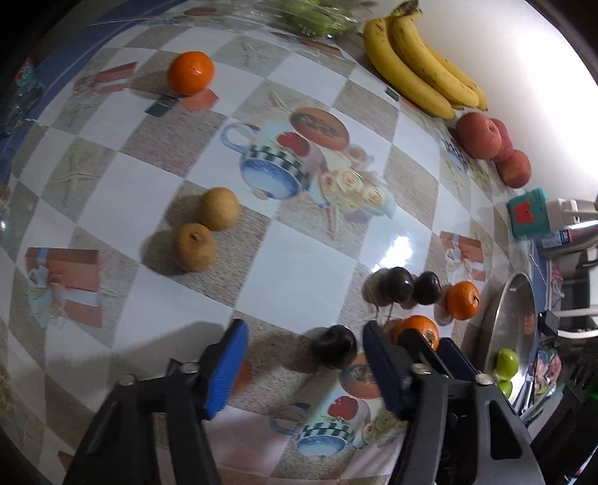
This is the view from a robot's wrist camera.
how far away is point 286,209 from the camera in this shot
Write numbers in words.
Fifteen centimetres
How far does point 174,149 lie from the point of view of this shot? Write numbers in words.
Thirteen centimetres
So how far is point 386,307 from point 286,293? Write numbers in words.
Eight centimetres
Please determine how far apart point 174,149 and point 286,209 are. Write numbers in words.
Nine centimetres
